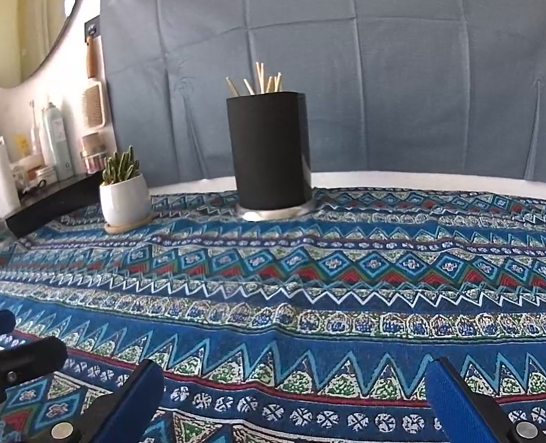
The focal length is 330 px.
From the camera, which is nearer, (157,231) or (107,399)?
(107,399)

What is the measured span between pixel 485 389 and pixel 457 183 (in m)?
0.516

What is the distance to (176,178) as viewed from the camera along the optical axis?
728mm

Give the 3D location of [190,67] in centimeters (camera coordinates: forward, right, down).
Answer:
(62.6, -17.6, -33.1)

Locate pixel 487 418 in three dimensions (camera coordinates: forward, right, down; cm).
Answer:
(5.9, 5.6, 4.9)

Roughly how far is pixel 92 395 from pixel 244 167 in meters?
0.325

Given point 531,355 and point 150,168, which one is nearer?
point 531,355

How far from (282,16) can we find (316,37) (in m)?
0.082

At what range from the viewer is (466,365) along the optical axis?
6.08 inches

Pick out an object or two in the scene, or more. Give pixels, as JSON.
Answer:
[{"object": "chopsticks", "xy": [259, 79]}]

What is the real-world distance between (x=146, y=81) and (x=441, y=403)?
0.777 m

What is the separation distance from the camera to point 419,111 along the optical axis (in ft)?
1.770

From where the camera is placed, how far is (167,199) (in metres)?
0.593

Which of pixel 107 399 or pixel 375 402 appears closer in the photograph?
pixel 107 399

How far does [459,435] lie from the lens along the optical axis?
0.221 feet

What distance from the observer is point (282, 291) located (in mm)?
252

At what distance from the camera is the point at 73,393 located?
161 millimetres

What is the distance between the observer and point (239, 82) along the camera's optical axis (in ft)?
2.003
